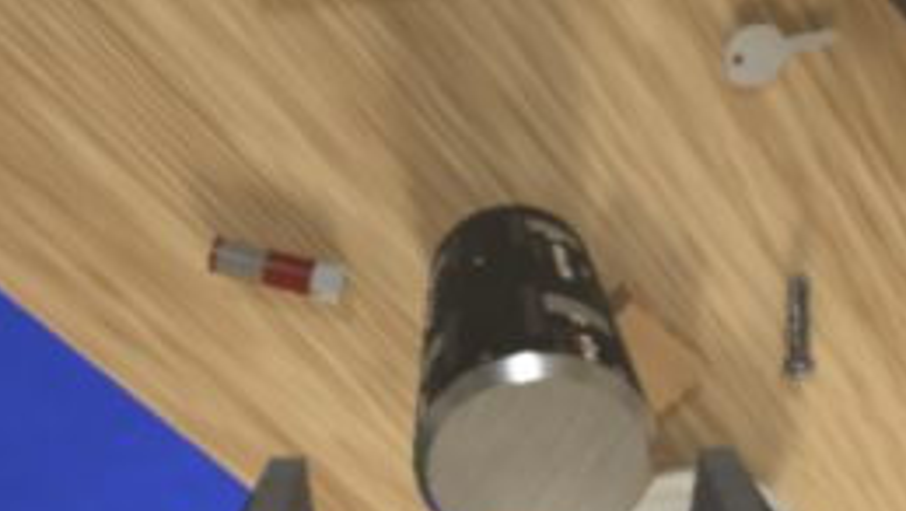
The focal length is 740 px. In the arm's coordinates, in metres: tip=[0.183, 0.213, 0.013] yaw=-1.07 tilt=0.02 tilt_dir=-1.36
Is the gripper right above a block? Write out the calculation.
Block: at (655, 348)
Going straight down, the gripper lands at: (499, 448)
Offset right in the image ~ 0.067 m
Offset up in the image ~ -0.031 m (measured in the arm's xy plane; from this camera angle, the point appears above the landing spot)
Image right, in the arm's axes = (cos(yaw), sin(yaw)) = (cos(-1.07), sin(-1.07)) = (0.480, -0.877)
Image up, in the arm's axes = (-sin(yaw), cos(yaw)) = (0.877, 0.480)
Move = offset right * image right + offset up * image up = 0.067 * (0.480, -0.877) + (-0.031) * (0.877, 0.480) = (0.005, -0.074) m
Target = tip + move = (0.183, 0.213) + (0.005, -0.074) = (0.188, 0.139) m
Length of the move = sqrt(0.005**2 + (-0.074)**2) = 0.074 m
Lined up (within 0.02 m)? 0.074 >= 0.02, so no
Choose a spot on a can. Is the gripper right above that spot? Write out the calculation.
Can: at (526, 390)
Going straight down, the gripper lands at: (499, 448)
Offset right in the image ~ 0.007 m
Offset up in the image ~ 0.018 m
Image right, in the arm's axes = (cos(yaw), sin(yaw)) = (cos(-1.07), sin(-1.07)) = (0.480, -0.877)
Image up, in the arm's axes = (-sin(yaw), cos(yaw)) = (0.877, 0.480)
Move = offset right * image right + offset up * image up = 0.007 * (0.480, -0.877) + 0.018 * (0.877, 0.480) = (0.019, 0.003) m
Target = tip + move = (0.183, 0.213) + (0.019, 0.003) = (0.202, 0.216) m
Length of the move = sqrt(0.019**2 + 0.003**2) = 0.019 m
Lined up (within 0.02 m)? 0.019 < 0.02, so yes
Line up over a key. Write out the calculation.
Key: at (767, 50)
Going straight down, the gripper lands at: (499, 448)
Offset right in the image ~ 0.100 m
Offset up in the image ~ 0.079 m
Image right, in the arm's axes = (cos(yaw), sin(yaw)) = (cos(-1.07), sin(-1.07)) = (0.480, -0.877)
Image up, in the arm's axes = (-sin(yaw), cos(yaw)) = (0.877, 0.480)
Move = offset right * image right + offset up * image up = 0.100 * (0.480, -0.877) + 0.079 * (0.877, 0.480) = (0.117, -0.050) m
Target = tip + move = (0.183, 0.213) + (0.117, -0.050) = (0.300, 0.163) m
Length of the move = sqrt(0.117**2 + (-0.050)**2) = 0.127 m
Already lined up (within 0.02 m)? 0.127 >= 0.02, so no
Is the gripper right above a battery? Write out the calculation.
Battery: at (278, 271)
Going straight down, the gripper lands at: (499, 448)
Offset right in the image ~ -0.079 m
Offset up in the image ~ 0.004 m
Image right, in the arm's axes = (cos(yaw), sin(yaw)) = (cos(-1.07), sin(-1.07)) = (0.480, -0.877)
Image up, in the arm's axes = (-sin(yaw), cos(yaw)) = (0.877, 0.480)
Move = offset right * image right + offset up * image up = -0.079 * (0.480, -0.877) + 0.004 * (0.877, 0.480) = (-0.034, 0.071) m
Target = tip + move = (0.183, 0.213) + (-0.034, 0.071) = (0.149, 0.284) m
Length of the move = sqrt((-0.034)**2 + 0.071**2) = 0.079 m
Lined up (within 0.02 m)? 0.079 >= 0.02, so no
